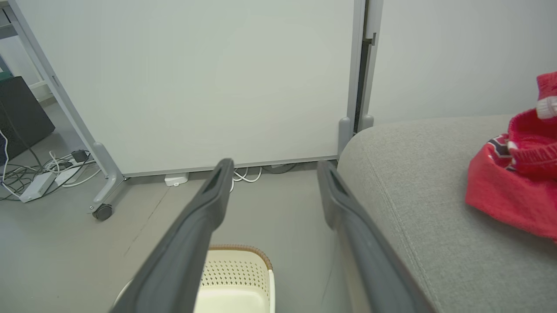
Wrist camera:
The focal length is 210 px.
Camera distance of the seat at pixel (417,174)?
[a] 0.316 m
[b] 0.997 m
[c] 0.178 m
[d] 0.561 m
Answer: a
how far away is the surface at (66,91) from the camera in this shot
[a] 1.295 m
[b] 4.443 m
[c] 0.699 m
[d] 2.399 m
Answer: c
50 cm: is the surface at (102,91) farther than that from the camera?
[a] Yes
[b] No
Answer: a
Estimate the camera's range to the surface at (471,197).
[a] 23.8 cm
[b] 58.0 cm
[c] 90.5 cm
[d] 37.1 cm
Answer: a
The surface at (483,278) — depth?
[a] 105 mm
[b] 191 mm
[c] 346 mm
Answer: b
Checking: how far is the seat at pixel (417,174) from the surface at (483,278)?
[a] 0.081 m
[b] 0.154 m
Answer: b
